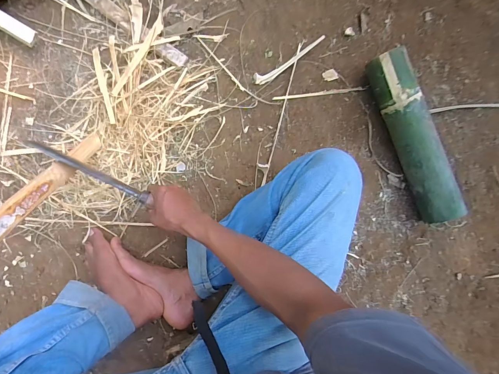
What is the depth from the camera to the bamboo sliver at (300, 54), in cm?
65.6
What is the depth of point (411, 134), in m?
0.595
